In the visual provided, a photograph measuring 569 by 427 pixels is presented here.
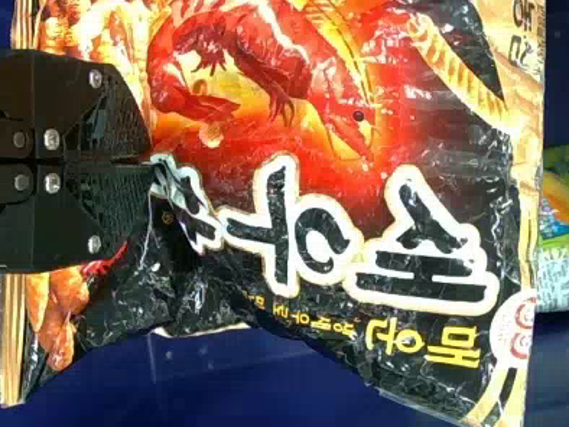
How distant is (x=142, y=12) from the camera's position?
171 millimetres

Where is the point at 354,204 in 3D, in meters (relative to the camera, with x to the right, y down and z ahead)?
(0.019, -0.003, 0.154)

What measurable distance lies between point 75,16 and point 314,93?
8.0 centimetres

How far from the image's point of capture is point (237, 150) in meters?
0.162

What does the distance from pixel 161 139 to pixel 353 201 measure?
0.059m

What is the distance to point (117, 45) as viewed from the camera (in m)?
0.173

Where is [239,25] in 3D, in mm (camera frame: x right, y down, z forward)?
(-13, -53, 158)

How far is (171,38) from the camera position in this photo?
167 mm

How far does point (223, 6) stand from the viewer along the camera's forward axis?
160mm

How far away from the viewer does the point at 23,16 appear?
174mm

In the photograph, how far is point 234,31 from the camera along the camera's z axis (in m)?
0.159

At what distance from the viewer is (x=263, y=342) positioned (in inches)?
11.91

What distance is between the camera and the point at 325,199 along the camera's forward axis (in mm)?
156

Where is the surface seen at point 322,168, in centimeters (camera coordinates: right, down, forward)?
(1.1, -1.3, 15.5)
